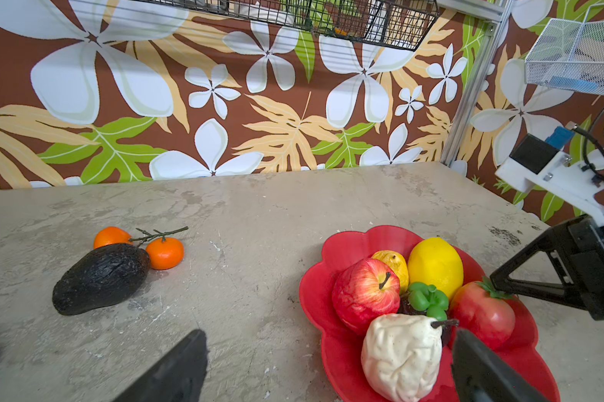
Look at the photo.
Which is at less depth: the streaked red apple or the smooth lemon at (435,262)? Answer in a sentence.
The nearer one is the streaked red apple.

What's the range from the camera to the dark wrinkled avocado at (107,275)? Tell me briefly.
Roughly 26 centimeters.

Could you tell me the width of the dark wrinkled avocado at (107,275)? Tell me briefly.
roughly 6 centimeters

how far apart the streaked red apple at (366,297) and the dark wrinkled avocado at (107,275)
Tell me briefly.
About 26 centimeters apart.

